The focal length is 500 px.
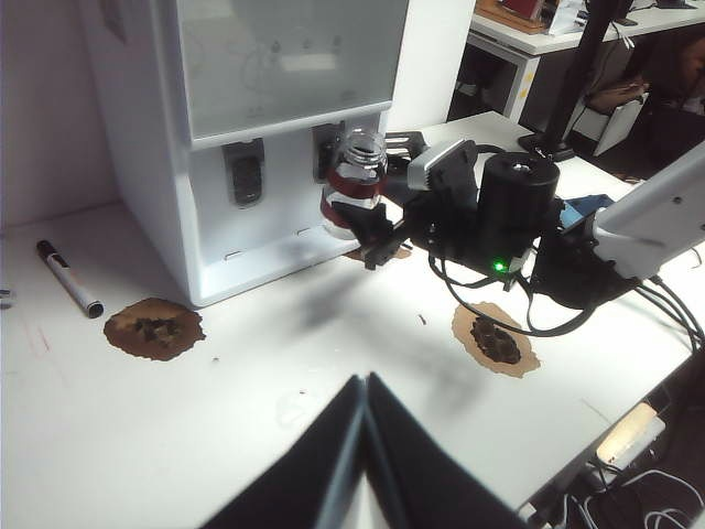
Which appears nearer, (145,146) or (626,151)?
(145,146)

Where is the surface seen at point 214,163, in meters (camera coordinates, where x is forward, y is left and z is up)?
(0.510, 0.151, 0.105)

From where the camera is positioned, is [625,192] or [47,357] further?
[625,192]

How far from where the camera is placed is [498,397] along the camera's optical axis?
1.738ft

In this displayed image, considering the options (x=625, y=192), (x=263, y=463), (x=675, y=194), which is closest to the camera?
(x=675, y=194)

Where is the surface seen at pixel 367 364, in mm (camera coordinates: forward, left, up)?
(544, -5, -107)

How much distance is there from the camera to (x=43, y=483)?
425 millimetres

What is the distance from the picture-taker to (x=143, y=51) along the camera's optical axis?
1.359 ft

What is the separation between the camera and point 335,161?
52.6cm

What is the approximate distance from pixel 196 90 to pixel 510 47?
4.613 ft

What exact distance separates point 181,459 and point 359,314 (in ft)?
0.802

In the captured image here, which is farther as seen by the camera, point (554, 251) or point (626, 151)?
point (626, 151)

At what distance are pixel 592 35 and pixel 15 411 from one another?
0.935 metres

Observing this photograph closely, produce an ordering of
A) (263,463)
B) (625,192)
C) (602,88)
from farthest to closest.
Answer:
(602,88) > (625,192) > (263,463)

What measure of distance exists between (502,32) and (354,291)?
1.286 meters

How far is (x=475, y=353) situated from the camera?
570 mm

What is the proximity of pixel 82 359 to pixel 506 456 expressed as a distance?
437mm

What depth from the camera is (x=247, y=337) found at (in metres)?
0.556

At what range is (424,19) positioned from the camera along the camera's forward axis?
840mm

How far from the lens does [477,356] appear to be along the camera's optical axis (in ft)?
1.857

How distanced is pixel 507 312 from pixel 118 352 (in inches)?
17.69

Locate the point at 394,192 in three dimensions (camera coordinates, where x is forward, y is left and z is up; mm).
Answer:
(538, -35, 80)

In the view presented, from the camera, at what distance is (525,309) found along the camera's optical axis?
0.631m
